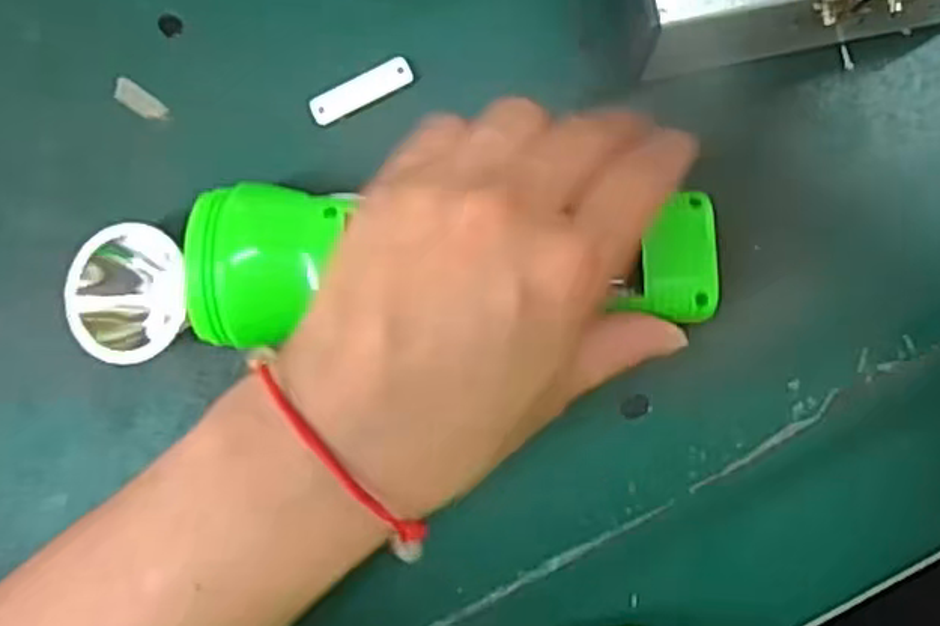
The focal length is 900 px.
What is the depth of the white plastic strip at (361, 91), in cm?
32.0
